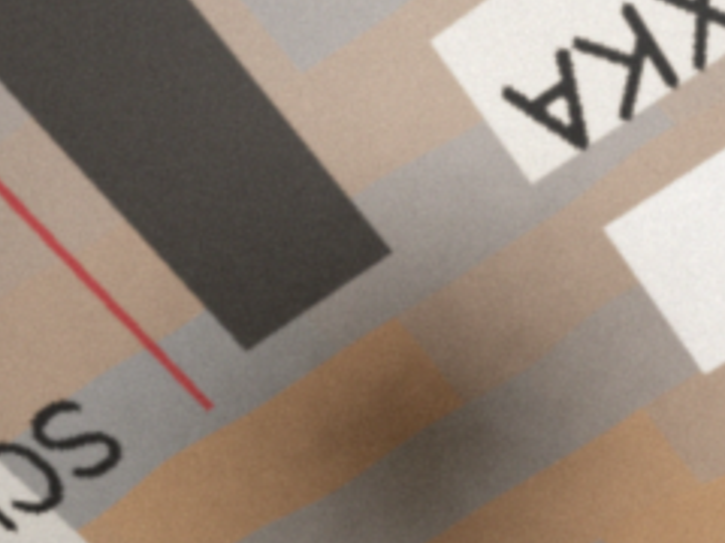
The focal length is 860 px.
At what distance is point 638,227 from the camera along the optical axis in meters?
0.129

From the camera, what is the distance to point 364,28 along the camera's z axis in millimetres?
124

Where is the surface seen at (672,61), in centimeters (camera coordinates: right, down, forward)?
(4.5, -3.1, 11.9)

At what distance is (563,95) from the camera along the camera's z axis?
123mm

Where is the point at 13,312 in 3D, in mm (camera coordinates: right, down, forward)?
(-54, 6, 148)

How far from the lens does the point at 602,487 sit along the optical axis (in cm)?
14.7

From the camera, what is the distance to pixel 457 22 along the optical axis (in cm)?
12.1

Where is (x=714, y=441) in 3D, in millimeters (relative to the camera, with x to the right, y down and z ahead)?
(60, 29, 141)

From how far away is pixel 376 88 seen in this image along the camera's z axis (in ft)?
0.415

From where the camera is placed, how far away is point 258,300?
142 millimetres

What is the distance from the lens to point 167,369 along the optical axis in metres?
0.149

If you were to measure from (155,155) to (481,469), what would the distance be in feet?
0.241

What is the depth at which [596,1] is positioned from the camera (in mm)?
117
